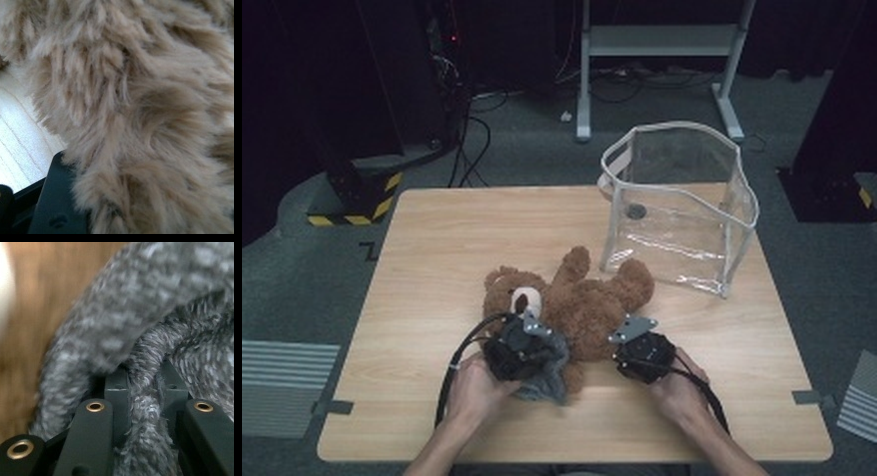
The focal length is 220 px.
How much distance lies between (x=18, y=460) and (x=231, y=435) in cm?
5.7

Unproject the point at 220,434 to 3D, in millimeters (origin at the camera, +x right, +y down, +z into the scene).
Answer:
(29, 21, 60)

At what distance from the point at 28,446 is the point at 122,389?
0.036 meters

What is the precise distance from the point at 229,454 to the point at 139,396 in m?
0.042

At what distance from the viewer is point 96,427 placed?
0.207ft

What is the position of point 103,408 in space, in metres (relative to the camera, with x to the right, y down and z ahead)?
(-0.004, 0.016, 0.072)

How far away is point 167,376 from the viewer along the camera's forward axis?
0.088m

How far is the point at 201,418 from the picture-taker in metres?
0.067

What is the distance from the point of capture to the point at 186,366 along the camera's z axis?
106 millimetres

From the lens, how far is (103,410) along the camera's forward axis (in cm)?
7.1

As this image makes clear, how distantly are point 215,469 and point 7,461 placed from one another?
0.051 metres

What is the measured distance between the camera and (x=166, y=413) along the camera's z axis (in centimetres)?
8.3

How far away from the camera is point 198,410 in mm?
70

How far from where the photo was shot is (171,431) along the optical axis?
0.272 feet

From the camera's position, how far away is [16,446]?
60 mm

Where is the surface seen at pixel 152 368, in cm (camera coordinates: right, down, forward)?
(1.5, 0.4, 9.4)
